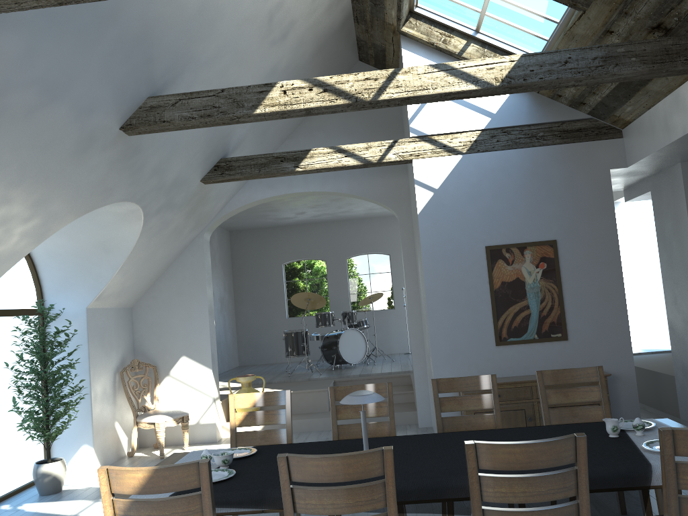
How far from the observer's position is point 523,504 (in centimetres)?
269

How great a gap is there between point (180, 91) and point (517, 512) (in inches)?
161

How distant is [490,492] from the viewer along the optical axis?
2.33 meters

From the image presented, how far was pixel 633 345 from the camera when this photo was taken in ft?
33.1

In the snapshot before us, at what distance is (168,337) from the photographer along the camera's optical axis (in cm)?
777

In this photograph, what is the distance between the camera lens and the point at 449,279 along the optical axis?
6285 millimetres

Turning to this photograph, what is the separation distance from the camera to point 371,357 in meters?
12.3

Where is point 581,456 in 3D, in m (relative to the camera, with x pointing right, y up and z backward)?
(0.92, -0.77, -2.30)

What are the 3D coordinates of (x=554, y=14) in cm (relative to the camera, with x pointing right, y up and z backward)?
(191, 220, -539)

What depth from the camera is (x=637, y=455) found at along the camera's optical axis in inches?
112

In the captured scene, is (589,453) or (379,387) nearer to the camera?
(589,453)

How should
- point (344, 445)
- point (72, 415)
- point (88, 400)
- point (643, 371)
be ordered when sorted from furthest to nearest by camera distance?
1. point (643, 371)
2. point (88, 400)
3. point (72, 415)
4. point (344, 445)

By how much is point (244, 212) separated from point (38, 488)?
19.9 feet

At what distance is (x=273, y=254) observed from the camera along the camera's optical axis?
1299 cm

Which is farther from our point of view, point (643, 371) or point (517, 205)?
point (643, 371)

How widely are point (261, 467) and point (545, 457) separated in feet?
5.26

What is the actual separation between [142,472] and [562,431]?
7.75ft

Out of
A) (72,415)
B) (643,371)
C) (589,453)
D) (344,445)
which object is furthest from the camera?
(643,371)

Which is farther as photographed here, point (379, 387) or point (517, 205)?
point (517, 205)

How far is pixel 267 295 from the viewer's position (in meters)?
12.9

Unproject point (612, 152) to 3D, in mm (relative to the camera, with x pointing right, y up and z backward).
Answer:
(2816, 1103, -6252)

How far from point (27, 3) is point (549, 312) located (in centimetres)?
526

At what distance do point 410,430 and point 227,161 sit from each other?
3.89m
